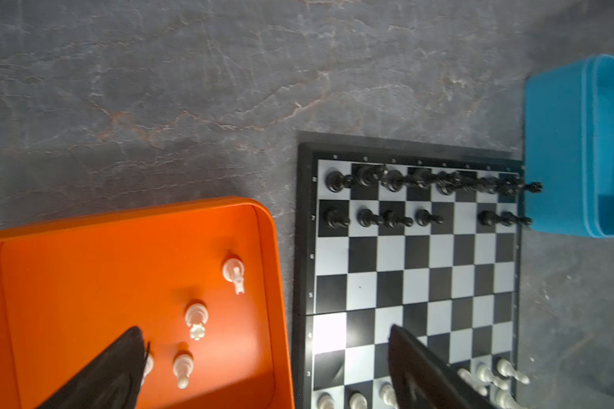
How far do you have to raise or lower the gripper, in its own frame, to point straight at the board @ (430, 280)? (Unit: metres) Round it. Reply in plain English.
The up/down offset of the board @ (430, 280) from the tool axis, in the end effector's frame, is 0.11 m down.
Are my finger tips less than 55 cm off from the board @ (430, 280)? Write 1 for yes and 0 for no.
1
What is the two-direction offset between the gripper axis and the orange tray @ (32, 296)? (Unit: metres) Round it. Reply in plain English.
In the gripper frame, pointing the fingers straight at the orange tray @ (32, 296) calls for a shift of 0.16 m to the left and 0.06 m down.
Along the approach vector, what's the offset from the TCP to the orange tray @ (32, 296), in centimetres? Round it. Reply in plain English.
To be level with the orange tray @ (32, 296), the gripper must still advance 7 cm.
